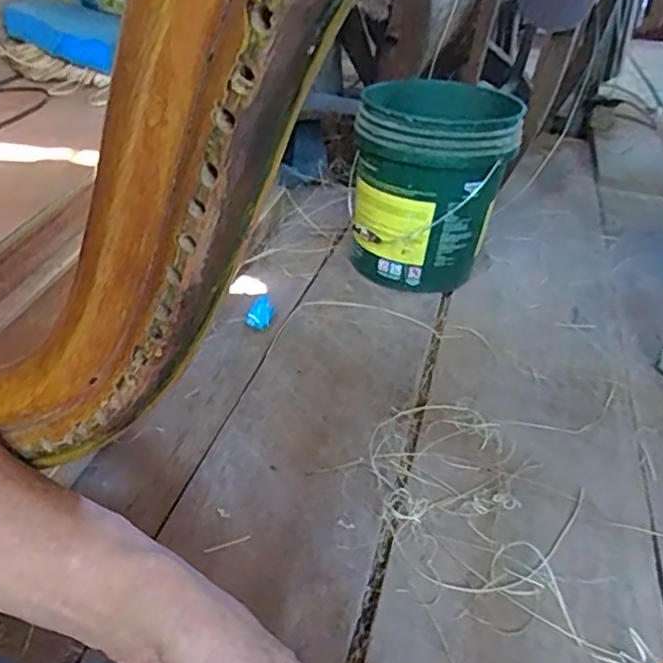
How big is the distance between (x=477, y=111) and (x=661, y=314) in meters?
0.53

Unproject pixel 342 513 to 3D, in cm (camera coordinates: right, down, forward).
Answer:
(1.4, 23.3, 80.3)

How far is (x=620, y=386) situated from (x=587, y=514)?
1.008 feet

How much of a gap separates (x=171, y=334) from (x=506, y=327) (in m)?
1.11

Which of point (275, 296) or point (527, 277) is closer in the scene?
point (275, 296)

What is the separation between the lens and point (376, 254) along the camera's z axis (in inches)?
50.91

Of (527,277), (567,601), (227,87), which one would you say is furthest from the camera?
(527,277)

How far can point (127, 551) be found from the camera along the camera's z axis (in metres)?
0.24

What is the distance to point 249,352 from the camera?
3.578 ft

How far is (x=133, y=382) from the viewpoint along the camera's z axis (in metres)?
0.23

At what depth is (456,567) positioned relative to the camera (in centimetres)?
74.3

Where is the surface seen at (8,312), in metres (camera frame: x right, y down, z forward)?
(-0.366, -0.022, 0.697)

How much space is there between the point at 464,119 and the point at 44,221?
0.70 meters

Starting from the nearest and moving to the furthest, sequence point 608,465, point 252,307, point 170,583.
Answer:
point 170,583 < point 608,465 < point 252,307

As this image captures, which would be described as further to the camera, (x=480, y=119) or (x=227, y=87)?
(x=480, y=119)

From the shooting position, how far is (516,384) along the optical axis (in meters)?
1.07

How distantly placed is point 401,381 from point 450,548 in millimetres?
337

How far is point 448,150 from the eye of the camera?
3.691 feet

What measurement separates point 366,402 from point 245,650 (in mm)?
757

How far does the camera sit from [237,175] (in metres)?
0.17

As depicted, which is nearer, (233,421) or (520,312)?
(233,421)

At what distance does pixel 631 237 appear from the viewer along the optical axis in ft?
5.31

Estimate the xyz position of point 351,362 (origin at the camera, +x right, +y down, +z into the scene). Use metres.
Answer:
(0.031, 0.054, 1.073)
